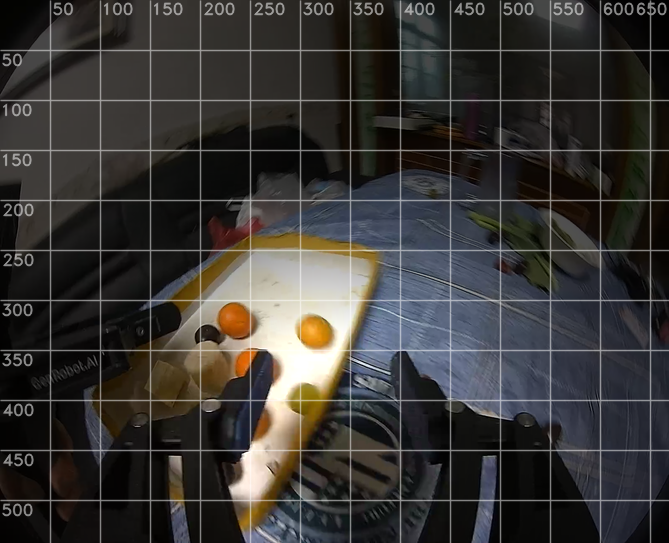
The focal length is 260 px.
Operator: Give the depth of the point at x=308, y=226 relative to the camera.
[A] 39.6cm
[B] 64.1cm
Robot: A
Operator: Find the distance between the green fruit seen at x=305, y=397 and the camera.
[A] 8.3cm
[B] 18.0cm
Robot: B
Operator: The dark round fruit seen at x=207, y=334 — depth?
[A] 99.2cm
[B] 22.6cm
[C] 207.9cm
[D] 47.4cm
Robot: B
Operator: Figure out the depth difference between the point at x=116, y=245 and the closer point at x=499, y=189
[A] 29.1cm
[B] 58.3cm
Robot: A
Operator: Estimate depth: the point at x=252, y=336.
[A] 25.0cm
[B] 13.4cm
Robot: A
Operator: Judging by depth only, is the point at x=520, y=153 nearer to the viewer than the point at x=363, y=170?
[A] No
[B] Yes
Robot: B
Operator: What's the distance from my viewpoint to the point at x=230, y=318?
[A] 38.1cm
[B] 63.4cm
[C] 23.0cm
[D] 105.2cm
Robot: C
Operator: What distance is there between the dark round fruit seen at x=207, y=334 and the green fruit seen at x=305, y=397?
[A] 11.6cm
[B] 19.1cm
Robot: A
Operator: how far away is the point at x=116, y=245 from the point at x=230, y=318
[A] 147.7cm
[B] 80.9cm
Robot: B
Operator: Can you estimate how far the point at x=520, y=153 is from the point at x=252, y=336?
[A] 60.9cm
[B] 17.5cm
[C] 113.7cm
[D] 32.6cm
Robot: C
